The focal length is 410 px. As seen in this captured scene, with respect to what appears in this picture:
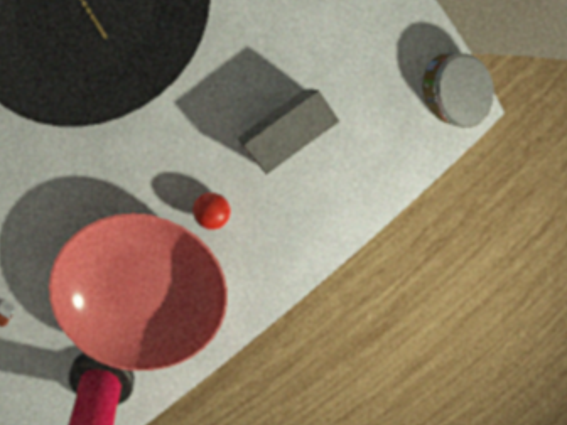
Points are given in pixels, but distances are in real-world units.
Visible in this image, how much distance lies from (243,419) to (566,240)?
166.0 centimetres

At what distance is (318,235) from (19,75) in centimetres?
36.8

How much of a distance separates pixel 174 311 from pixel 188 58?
11.21 inches

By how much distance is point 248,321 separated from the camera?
0.493 m

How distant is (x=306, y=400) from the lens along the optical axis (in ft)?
5.112

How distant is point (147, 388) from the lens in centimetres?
49.4

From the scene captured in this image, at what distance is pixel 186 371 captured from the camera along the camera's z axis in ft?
1.634

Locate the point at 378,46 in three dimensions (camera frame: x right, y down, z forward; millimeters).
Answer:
(108, -183, 422)

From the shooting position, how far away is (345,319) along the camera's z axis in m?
1.460

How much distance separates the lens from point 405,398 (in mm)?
1687

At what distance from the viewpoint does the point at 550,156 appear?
1.439 metres

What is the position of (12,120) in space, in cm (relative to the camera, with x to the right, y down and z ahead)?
(-27.2, -11.1, 35.7)

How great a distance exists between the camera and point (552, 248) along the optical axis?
159.5cm
